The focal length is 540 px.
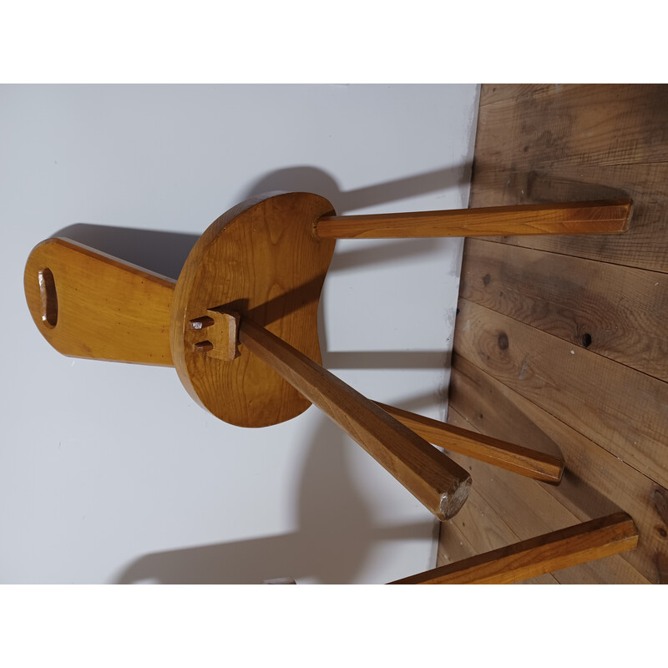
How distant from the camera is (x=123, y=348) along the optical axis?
35.4 inches

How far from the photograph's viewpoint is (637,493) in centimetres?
73

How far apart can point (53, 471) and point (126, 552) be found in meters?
0.24

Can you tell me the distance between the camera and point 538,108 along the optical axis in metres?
0.88

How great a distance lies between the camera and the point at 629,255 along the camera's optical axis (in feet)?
2.35

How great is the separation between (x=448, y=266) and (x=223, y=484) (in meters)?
0.66

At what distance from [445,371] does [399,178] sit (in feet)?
1.44

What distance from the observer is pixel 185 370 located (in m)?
0.72

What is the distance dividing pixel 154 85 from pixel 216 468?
731 millimetres

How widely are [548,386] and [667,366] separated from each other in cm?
25

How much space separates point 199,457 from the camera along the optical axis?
3.65 ft

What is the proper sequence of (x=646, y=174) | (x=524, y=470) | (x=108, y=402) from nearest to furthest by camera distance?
(x=646, y=174)
(x=524, y=470)
(x=108, y=402)

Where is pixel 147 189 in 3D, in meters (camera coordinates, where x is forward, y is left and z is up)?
(0.94, 0.32, 0.25)

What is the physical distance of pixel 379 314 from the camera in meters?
1.13

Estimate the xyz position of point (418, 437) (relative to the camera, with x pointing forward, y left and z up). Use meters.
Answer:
(0.48, -0.08, -0.09)

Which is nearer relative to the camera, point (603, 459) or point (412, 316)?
point (603, 459)

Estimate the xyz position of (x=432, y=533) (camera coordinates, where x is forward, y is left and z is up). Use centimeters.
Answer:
(136, -25, -50)

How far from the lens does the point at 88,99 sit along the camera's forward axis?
878 millimetres

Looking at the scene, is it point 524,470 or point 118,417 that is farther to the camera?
point 118,417

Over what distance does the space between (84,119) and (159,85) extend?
0.13 metres

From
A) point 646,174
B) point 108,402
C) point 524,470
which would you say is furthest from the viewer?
point 108,402

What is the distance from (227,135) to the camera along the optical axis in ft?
3.13

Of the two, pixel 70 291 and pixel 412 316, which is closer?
pixel 70 291
